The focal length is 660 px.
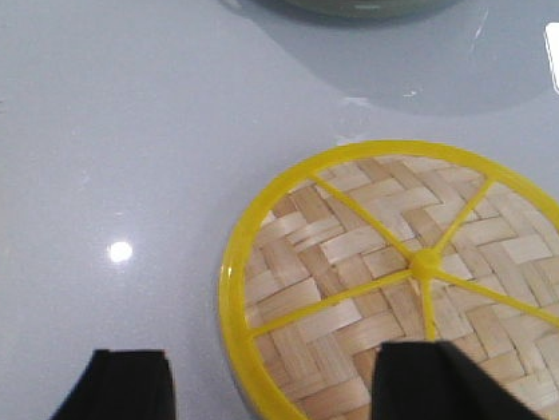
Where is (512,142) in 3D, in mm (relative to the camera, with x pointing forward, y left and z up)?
(462, -161, 46)

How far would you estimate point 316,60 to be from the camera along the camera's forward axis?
499mm

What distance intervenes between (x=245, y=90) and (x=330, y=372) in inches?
9.03

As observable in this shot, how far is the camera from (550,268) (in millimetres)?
375

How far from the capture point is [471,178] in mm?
412

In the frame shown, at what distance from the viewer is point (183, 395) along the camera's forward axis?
0.353m

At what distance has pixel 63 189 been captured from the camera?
16.74 inches

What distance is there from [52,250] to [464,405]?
34.8cm

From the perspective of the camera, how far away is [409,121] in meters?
0.470

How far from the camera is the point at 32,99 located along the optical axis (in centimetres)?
46.7

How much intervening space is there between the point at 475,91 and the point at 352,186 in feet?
0.488

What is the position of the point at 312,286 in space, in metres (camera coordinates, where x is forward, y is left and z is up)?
(0.357, -0.018, -0.042)

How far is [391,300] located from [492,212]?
92mm

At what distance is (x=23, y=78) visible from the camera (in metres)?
0.478

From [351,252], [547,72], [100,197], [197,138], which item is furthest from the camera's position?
[547,72]

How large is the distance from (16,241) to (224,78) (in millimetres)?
188

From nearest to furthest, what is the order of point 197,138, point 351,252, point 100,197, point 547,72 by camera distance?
point 351,252, point 100,197, point 197,138, point 547,72

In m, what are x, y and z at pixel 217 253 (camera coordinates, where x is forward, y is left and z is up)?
(0.403, 0.038, -0.027)

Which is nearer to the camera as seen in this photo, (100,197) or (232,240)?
(232,240)

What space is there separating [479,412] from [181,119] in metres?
0.398

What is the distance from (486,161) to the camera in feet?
1.396

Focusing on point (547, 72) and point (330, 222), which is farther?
point (547, 72)

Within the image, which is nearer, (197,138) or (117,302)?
(117,302)
